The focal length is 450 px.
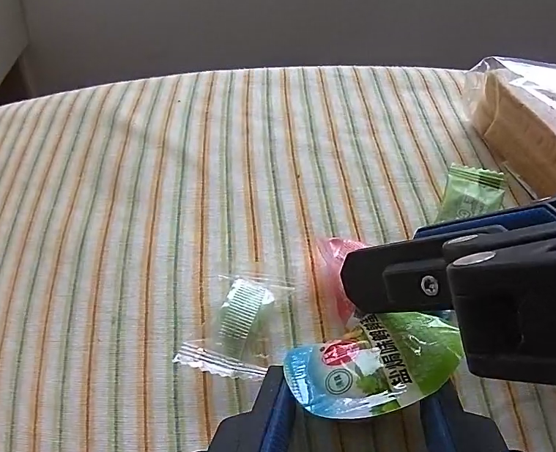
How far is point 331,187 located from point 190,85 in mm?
101

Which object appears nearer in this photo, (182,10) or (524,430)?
(524,430)

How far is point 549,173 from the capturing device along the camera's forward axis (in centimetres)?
15.8

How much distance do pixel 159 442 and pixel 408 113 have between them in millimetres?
178

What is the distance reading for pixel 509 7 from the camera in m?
0.607

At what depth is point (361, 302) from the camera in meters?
0.123

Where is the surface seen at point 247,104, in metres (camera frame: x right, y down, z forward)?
(-0.016, -0.058, 0.212)

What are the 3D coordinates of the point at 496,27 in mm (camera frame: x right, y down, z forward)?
(347, -342, 638)

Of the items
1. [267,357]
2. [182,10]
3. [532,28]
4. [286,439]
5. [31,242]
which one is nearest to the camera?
[286,439]

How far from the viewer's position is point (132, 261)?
0.153 metres

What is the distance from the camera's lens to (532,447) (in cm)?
10.7

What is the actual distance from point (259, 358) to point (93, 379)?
0.172 ft

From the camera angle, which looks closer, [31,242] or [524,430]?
[524,430]

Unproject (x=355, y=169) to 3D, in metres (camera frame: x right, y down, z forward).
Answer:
(0.031, -0.023, 0.183)

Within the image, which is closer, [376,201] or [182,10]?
[376,201]

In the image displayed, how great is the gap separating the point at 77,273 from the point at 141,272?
0.025 meters

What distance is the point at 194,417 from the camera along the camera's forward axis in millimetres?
118

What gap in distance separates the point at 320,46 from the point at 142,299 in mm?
604

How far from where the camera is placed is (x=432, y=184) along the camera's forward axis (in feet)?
0.586

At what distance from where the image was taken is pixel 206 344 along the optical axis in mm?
133

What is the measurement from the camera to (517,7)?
606mm

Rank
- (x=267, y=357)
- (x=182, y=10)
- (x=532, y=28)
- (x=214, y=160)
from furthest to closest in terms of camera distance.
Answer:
(x=532, y=28), (x=182, y=10), (x=214, y=160), (x=267, y=357)

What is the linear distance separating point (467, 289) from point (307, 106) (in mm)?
166
